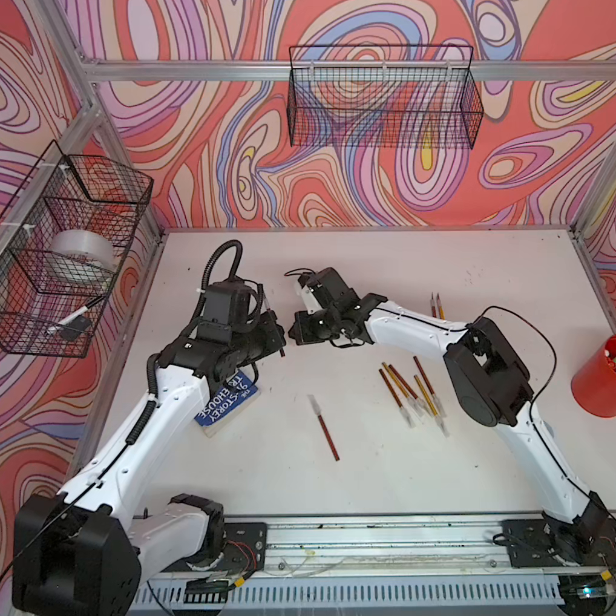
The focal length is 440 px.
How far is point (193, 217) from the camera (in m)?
1.234
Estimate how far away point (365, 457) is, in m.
0.844
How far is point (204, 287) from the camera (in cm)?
62.4
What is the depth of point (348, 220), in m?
1.253
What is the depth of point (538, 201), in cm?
121.5
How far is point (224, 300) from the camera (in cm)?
61.4
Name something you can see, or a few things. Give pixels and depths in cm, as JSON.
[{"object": "red knife", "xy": [441, 410], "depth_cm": 90.0}, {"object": "yellow knife centre group", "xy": [383, 365], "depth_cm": 96.2}]
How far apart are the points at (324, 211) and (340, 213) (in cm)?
4.8
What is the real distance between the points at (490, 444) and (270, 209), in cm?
78.8
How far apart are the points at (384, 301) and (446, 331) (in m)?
0.149
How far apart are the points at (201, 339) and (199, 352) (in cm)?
5.7
